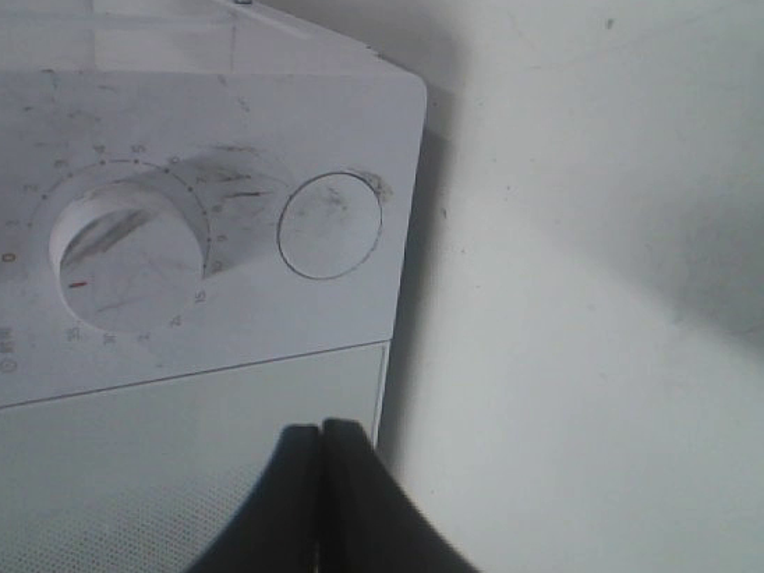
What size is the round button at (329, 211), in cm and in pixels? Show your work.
True size ≈ 3.4 cm
Edge pixels: (329, 174), (329, 278)
Apparent size = 278 − 174 = 104 px
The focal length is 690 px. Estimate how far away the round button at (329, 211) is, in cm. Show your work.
Distance = focal length × true size / apparent size = 690 × 3.4 / 104 = 22.6 cm
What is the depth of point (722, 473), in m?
0.154
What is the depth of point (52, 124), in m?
0.170
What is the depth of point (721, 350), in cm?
15.1
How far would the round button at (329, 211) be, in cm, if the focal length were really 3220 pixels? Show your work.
Distance = focal length × true size / apparent size = 3220 × 3.4 / 104 = 105.3 cm
